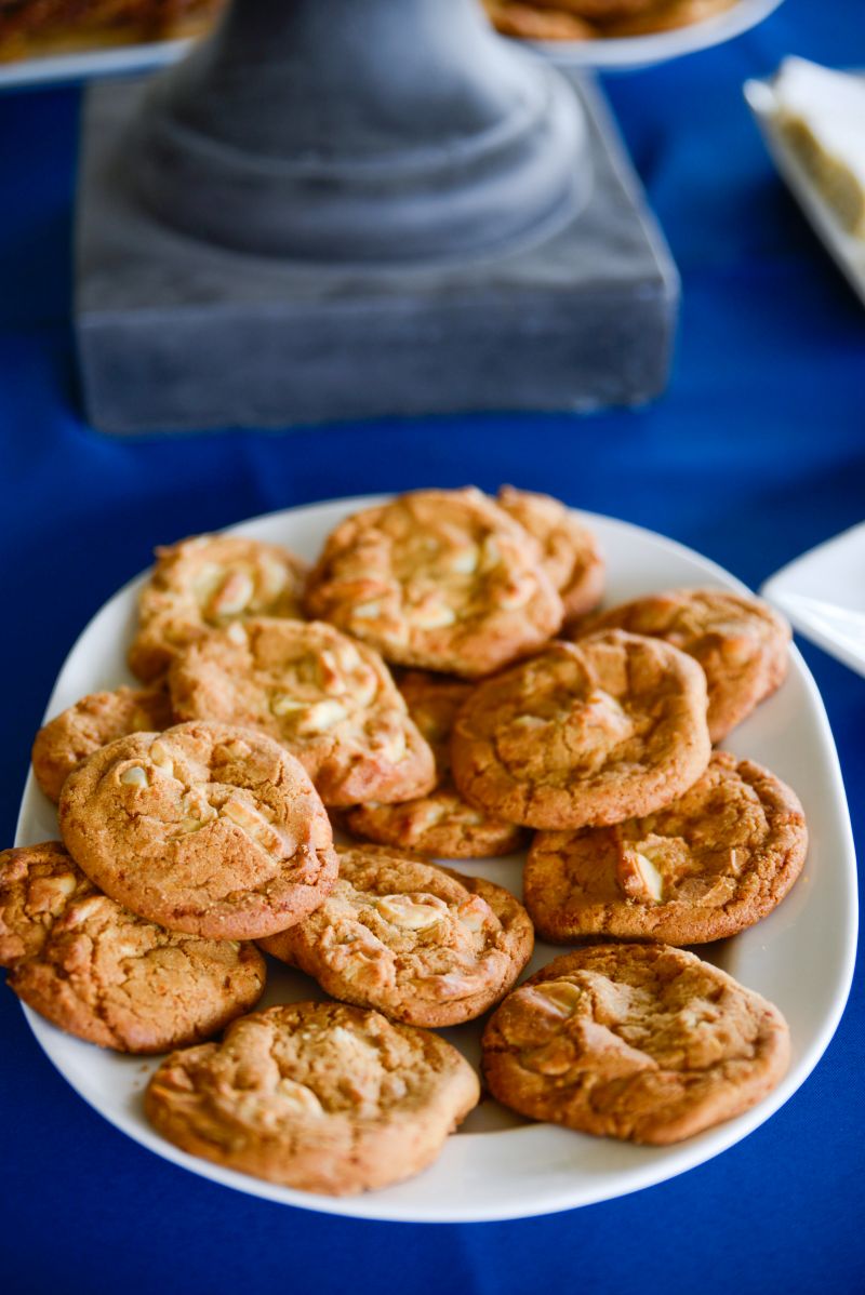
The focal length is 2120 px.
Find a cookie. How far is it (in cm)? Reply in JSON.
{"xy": [315, 1098], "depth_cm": 46.0}
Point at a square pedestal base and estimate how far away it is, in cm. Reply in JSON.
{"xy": [360, 321], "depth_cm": 68.2}
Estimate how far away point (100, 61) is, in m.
0.836
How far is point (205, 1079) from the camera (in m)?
0.465
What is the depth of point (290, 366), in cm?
69.4
